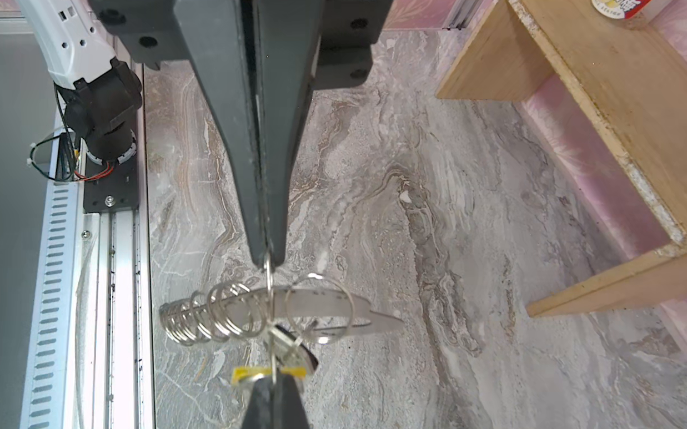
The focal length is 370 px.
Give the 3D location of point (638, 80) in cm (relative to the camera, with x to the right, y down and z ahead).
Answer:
(35.6, -16.0, 53.0)

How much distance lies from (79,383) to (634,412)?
0.67 meters

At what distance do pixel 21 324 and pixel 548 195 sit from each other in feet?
2.60

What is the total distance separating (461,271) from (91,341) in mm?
493

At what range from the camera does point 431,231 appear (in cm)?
60.4

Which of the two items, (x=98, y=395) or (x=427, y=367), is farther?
(x=427, y=367)

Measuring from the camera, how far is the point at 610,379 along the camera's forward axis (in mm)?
579

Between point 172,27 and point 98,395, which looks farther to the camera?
point 98,395

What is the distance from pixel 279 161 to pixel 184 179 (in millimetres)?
460

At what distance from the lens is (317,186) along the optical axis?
0.58 m

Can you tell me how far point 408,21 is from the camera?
897mm

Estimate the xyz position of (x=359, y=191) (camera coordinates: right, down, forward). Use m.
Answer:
(0.019, -0.036, 0.600)

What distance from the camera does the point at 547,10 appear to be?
564mm

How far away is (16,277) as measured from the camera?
38.9 cm

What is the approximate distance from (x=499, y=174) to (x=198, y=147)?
510 millimetres

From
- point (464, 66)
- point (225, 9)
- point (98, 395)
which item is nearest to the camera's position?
point (225, 9)

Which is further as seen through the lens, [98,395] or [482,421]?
[482,421]

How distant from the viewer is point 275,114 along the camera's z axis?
10.8cm

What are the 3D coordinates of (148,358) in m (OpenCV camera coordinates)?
(-0.224, 0.153, 0.405)

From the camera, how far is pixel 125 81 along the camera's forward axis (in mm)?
394

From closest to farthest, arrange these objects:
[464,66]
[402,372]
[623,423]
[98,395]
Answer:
1. [98,395]
2. [402,372]
3. [623,423]
4. [464,66]

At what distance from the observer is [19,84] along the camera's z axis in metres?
0.50

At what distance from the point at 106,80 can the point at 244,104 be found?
37.9 centimetres
